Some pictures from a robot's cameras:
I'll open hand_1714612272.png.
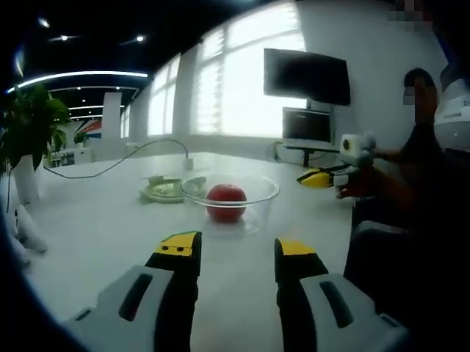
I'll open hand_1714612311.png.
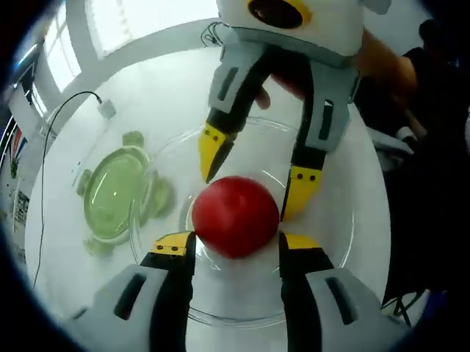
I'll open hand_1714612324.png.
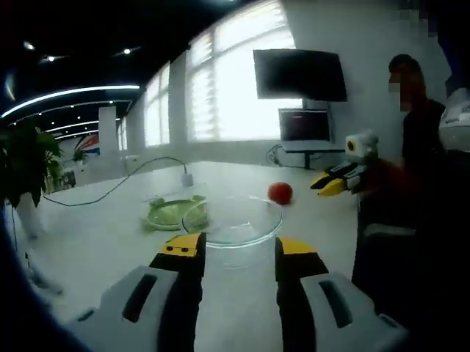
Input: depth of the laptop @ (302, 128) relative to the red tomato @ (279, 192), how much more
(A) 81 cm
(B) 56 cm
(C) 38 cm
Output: B
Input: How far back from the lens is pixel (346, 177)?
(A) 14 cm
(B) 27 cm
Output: B
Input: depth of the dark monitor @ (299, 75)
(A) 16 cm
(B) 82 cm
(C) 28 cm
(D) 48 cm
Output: B
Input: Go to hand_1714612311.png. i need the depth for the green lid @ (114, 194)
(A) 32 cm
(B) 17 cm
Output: B
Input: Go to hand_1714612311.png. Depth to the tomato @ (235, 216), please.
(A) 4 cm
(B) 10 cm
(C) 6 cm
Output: B
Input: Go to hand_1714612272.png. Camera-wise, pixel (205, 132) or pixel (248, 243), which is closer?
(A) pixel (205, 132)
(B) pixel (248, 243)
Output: B
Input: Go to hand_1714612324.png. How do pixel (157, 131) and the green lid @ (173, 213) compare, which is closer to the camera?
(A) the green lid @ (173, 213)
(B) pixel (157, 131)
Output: A
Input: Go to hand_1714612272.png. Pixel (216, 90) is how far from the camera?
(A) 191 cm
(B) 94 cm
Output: A
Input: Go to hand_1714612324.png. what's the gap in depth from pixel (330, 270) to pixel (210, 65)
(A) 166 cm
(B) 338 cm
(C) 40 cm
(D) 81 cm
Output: A
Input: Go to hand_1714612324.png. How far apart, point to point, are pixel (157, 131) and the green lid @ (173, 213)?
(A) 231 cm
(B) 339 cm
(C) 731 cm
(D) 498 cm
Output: B
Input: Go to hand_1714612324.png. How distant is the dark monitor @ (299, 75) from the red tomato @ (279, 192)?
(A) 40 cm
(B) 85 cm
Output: B
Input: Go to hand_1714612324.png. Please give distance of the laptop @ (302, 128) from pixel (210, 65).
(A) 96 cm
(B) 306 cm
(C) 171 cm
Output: C
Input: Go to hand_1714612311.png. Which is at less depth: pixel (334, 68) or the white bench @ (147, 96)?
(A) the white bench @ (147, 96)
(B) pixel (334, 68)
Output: B
